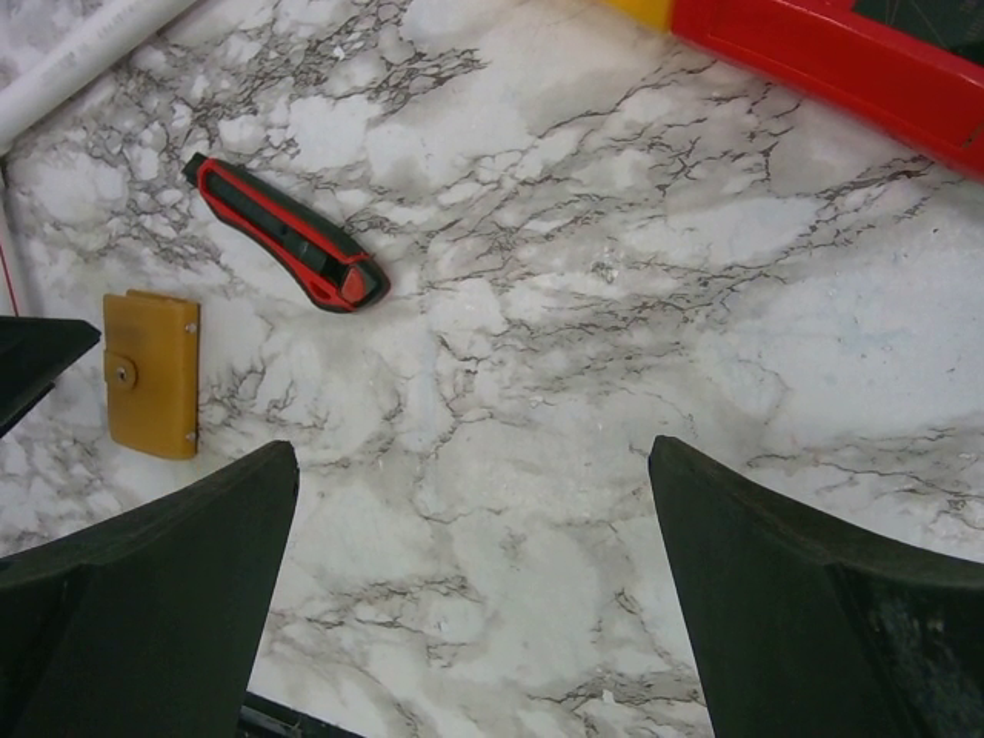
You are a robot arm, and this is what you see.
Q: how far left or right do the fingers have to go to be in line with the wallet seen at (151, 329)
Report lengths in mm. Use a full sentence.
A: The lateral offset of the wallet seen at (151, 329) from the gripper fingertips is 216 mm left.
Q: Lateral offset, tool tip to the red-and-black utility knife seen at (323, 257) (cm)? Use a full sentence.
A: I need to move sideways to line up with the red-and-black utility knife seen at (323, 257), and the move is 8.3 cm left.
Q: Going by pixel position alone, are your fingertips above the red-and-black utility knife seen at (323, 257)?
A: Nope.
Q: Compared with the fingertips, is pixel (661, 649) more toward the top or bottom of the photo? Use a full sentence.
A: Pixel (661, 649) is nearer the bottom of the photo than the fingertips.
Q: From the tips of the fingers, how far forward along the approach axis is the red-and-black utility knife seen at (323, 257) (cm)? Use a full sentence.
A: The approach depth from the fingertips to the red-and-black utility knife seen at (323, 257) is about 17.0 cm.
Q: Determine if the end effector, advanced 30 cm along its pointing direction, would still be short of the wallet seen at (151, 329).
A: nope
